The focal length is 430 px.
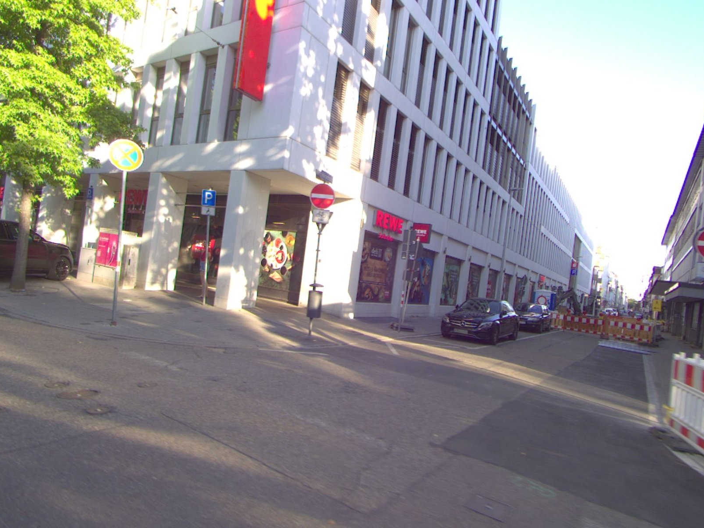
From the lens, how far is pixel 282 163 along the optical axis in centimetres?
1150

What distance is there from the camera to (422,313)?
789 inches

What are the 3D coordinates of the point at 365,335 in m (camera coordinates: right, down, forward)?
(0.39, 1.94, 12.11)

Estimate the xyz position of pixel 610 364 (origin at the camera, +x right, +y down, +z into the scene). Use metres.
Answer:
(7.86, 2.95, 12.84)

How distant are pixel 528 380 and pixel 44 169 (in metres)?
12.4

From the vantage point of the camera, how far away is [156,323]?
30.6 ft

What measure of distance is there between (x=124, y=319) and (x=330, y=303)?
660 centimetres

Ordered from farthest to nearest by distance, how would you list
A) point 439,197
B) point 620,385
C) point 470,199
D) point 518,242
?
point 518,242 > point 470,199 > point 439,197 > point 620,385

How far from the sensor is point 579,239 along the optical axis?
208 ft

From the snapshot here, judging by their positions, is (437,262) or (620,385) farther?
(437,262)

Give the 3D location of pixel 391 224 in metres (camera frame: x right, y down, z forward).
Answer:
(1.52, -1.45, 16.41)

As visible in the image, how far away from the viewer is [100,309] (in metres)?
10.3

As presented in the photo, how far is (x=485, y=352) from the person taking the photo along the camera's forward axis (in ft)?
38.7

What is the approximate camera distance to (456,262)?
23.9 meters

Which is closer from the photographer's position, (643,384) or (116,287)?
(643,384)

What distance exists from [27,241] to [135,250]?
9.52 ft

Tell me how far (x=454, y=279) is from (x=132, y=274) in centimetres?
1566

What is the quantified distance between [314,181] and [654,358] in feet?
48.0

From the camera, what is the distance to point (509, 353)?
39.6 feet

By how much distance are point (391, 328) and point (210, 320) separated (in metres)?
5.94

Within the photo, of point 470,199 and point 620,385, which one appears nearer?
point 620,385

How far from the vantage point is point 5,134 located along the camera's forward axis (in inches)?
477

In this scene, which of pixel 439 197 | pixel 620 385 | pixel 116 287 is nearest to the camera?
pixel 620 385
